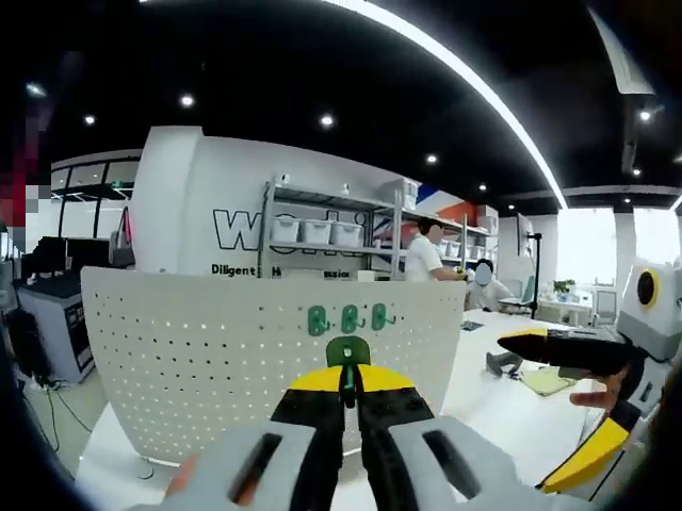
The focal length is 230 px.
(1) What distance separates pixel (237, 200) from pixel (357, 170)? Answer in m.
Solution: Estimated: 1.736 m.
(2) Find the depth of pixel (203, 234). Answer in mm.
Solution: It's 2203 mm away.
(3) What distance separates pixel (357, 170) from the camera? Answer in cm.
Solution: It's roughly 311.1 cm from the lens.
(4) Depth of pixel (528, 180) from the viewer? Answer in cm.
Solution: Close to 324.9 cm.
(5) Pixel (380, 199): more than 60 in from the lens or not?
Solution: Yes.
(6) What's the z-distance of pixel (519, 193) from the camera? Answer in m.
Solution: It's roughly 3.888 m from the lens.
